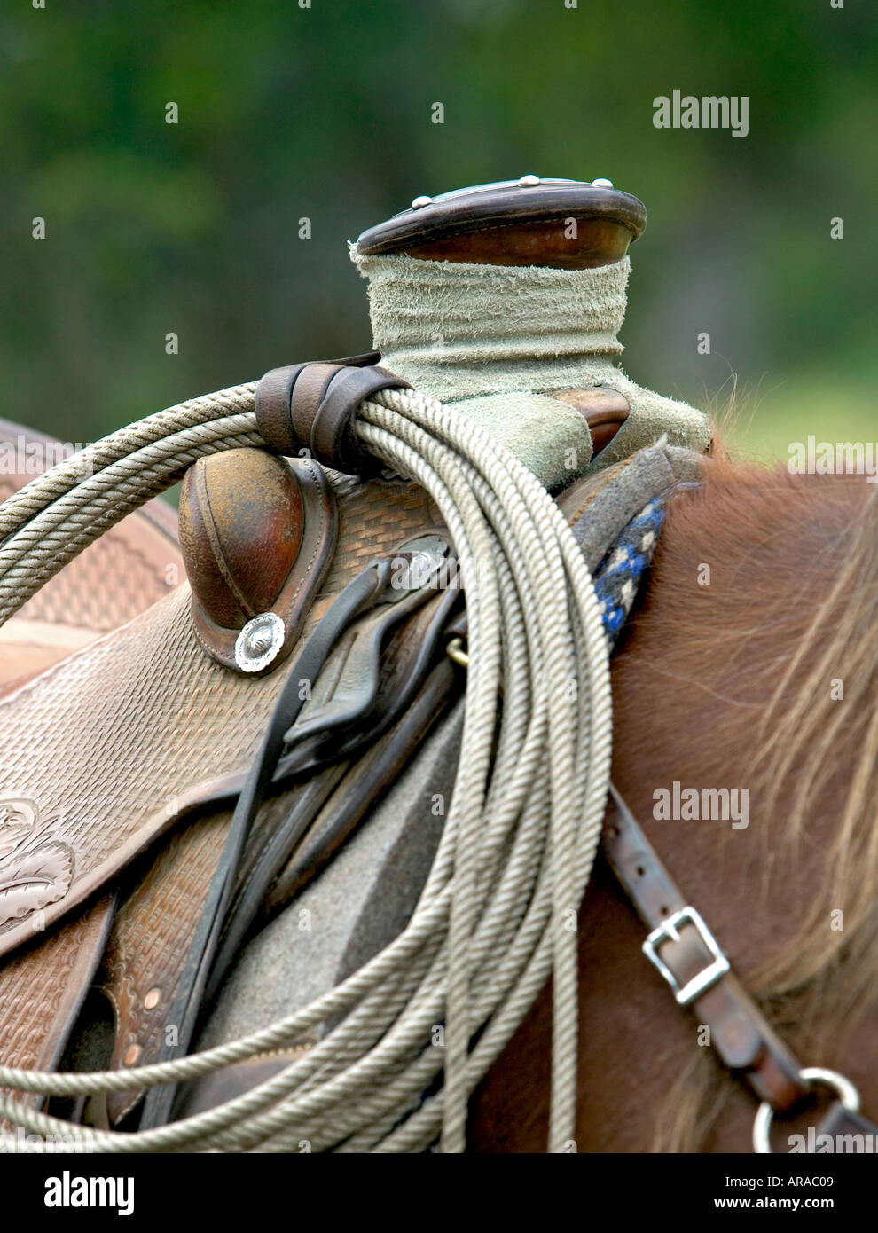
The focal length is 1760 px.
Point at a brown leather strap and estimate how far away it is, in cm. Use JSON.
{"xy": [698, 964], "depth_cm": 66.4}
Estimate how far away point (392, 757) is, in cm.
72.9
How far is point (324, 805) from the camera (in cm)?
73.8
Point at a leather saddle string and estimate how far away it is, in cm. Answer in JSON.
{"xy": [246, 818], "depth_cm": 73.6}
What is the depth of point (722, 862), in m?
0.69
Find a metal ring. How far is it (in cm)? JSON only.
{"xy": [811, 1077], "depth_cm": 64.3}
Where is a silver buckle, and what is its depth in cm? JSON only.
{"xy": [673, 936], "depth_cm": 67.0}
